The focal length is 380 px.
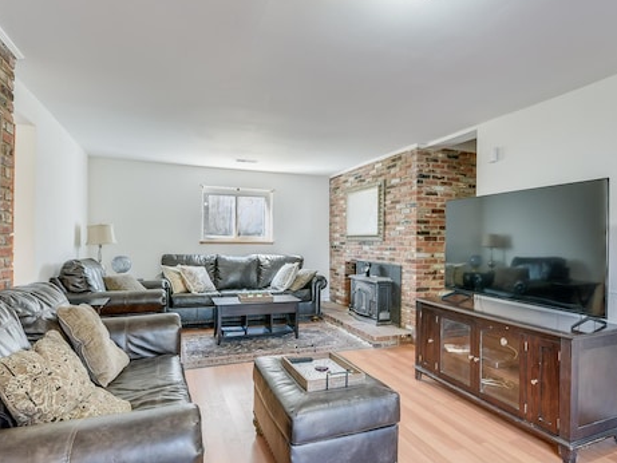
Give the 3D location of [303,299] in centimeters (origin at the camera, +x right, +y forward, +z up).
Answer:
(-6, 521, -94)

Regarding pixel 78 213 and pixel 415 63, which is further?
pixel 78 213

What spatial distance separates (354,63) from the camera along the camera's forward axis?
2.38m

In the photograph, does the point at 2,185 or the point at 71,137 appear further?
the point at 71,137

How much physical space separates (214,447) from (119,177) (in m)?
4.64

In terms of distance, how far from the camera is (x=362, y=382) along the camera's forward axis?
6.49ft

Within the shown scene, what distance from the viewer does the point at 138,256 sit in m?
5.80

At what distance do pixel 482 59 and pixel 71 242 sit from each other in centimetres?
452

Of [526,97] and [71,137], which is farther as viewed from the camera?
[71,137]

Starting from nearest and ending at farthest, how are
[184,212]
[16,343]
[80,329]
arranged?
[16,343], [80,329], [184,212]

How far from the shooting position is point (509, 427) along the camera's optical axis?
94.3 inches

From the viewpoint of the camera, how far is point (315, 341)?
428 centimetres

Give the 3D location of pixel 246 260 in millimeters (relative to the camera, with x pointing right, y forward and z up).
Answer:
(-925, 5841, -445)

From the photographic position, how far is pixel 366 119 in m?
3.50

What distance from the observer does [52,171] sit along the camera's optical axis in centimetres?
370

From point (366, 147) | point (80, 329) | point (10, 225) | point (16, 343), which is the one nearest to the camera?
point (16, 343)

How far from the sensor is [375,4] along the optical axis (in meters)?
1.77

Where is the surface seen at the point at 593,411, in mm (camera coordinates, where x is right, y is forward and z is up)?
(1634, 2067, -1030)

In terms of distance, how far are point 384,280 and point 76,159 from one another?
13.3ft

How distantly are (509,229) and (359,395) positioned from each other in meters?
1.71

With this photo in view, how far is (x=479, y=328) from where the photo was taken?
8.54 feet

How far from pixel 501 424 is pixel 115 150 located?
17.1ft

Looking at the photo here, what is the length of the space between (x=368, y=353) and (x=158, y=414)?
3037 mm
